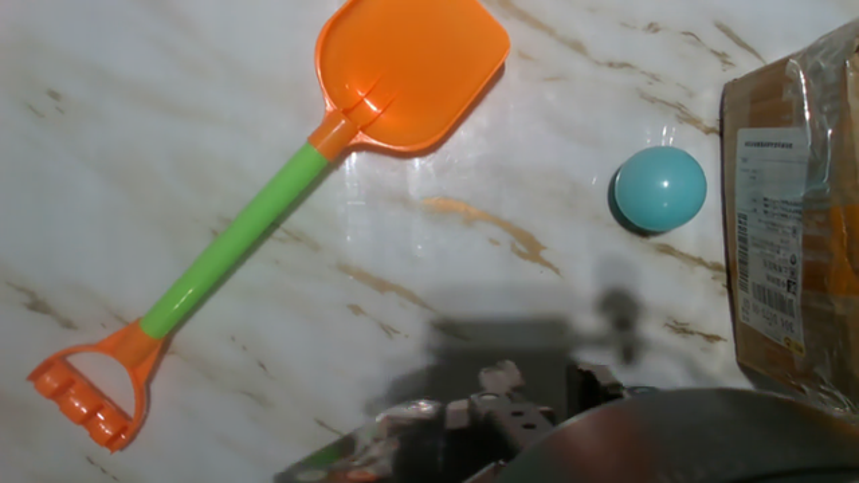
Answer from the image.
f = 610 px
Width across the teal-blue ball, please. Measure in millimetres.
55
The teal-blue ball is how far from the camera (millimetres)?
381
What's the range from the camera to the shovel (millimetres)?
403
